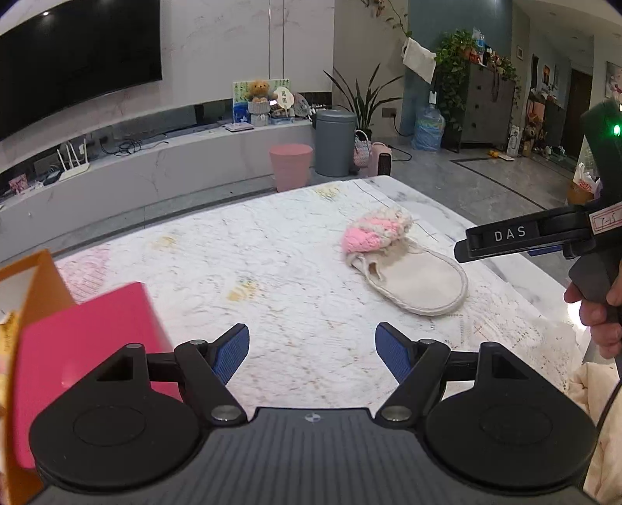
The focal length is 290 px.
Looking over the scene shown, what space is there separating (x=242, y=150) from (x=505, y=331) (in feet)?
5.066

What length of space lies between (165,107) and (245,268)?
1.536 metres

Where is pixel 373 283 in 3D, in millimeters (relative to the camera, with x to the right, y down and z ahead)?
(72, 28, 335)

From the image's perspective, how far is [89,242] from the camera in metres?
1.122

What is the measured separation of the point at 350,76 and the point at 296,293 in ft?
6.657

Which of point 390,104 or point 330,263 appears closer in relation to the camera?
point 330,263

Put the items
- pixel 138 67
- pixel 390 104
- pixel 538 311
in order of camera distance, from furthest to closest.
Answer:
pixel 390 104 > pixel 138 67 > pixel 538 311

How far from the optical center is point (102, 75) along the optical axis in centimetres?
98.1

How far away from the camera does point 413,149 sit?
2.266 metres

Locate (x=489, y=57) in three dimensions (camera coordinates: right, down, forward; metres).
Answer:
(1.861, -2.113, 2.050)

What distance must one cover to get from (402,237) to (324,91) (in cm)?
179.3

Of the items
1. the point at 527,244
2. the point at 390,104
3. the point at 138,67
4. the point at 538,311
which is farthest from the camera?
the point at 390,104

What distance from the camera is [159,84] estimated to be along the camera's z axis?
4.132ft

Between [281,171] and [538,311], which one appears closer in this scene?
[538,311]

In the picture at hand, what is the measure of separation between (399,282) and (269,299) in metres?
0.156

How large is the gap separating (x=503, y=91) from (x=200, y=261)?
341.0 centimetres

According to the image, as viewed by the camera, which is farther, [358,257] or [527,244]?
[358,257]

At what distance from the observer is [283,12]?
1.320 meters

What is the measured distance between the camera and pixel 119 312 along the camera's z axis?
0.469 ft

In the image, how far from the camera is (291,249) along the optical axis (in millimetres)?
403

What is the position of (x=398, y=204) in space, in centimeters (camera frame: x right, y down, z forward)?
(16.6, -10.6, 53.2)

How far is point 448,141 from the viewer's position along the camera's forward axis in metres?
2.353

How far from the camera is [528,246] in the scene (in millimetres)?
126
